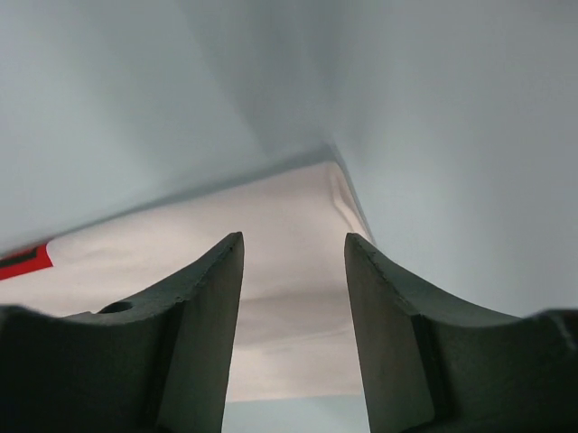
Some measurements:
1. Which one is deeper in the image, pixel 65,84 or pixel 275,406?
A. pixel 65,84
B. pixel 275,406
B. pixel 275,406
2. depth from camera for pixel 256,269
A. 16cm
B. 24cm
B. 24cm
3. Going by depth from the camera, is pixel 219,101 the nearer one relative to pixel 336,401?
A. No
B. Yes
B. Yes
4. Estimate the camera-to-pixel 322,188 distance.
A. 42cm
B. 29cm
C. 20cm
C. 20cm
